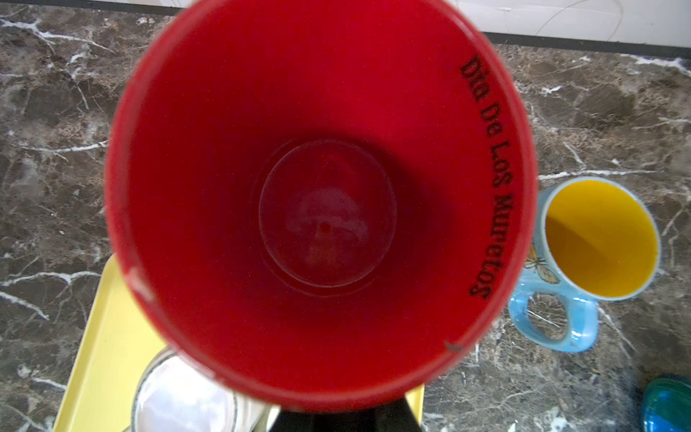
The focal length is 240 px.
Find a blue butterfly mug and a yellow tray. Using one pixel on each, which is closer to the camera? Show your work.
Blue butterfly mug: at (598, 239), depth ≈ 21.0 cm
Yellow tray: at (101, 337), depth ≈ 28.1 cm
Depths: 21.0 < 28.1
Answer: blue butterfly mug
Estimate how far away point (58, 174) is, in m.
0.324
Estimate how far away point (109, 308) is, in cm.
28.6
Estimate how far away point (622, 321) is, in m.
0.273
